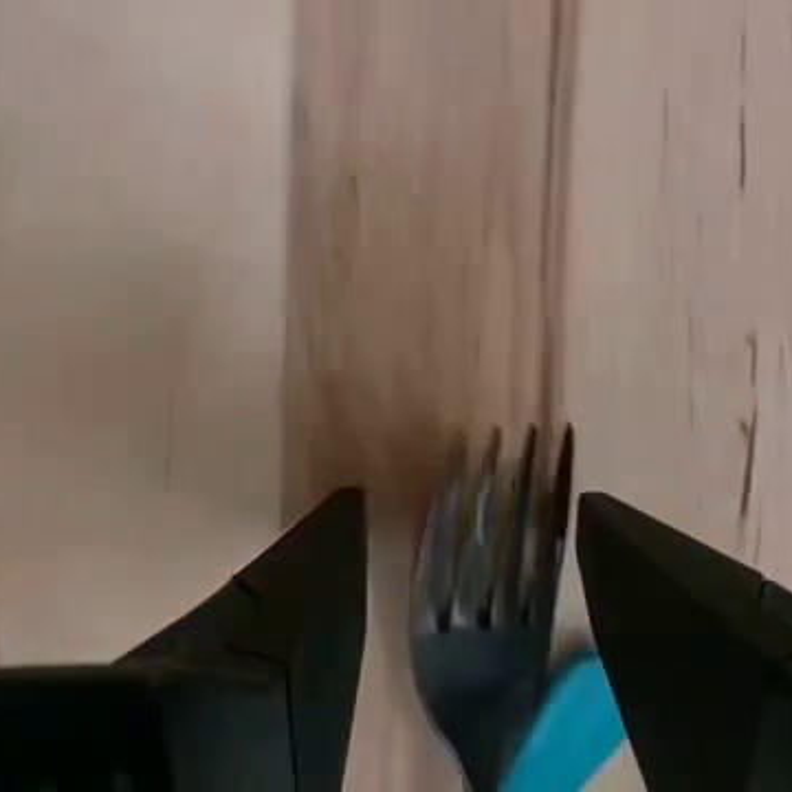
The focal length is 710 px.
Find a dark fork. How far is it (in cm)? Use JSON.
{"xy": [493, 537], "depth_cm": 11.6}
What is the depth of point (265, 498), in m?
0.115
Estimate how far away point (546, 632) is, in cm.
11.9
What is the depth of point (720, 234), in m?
0.110
